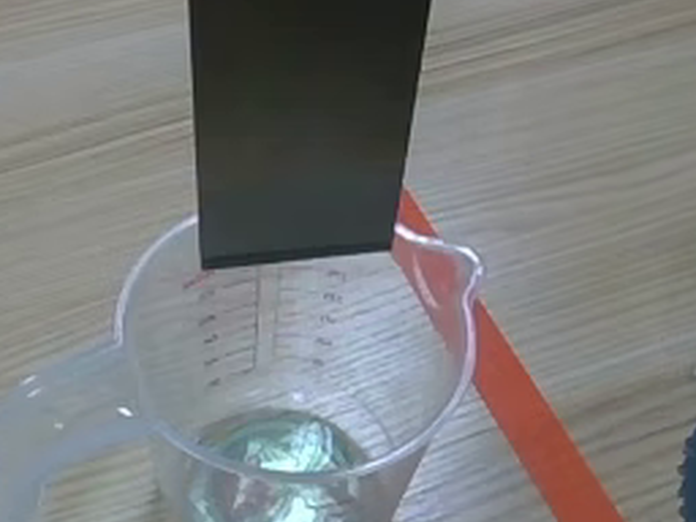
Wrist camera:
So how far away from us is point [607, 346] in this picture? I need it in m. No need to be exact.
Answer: It's 0.40 meters away.
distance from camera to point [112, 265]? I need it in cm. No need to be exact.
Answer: Its depth is about 40 centimeters.
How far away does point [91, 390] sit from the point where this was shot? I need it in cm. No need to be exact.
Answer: That's 35 centimeters.
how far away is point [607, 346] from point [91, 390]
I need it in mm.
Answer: ~184 millimeters
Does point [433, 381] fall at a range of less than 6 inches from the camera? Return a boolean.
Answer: False
